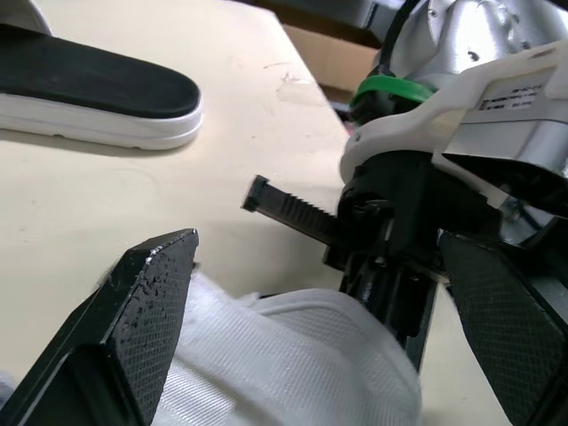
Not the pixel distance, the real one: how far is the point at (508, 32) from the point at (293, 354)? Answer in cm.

18

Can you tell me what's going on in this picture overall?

A gripper with two dark, textured fingers is reaching towards some white mesh-like fabric. Beyond it is a piece of equipment with black, white and silver parts and a green ring. A flat object with a black top and white sides sits off to the left.

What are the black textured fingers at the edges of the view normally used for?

They are normally used for gripping and picking things up.

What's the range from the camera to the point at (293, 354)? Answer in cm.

12

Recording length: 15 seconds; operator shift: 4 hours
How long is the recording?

The recording is 15 seconds long.

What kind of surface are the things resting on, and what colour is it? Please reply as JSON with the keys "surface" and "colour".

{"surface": "tabletop", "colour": "cream"}

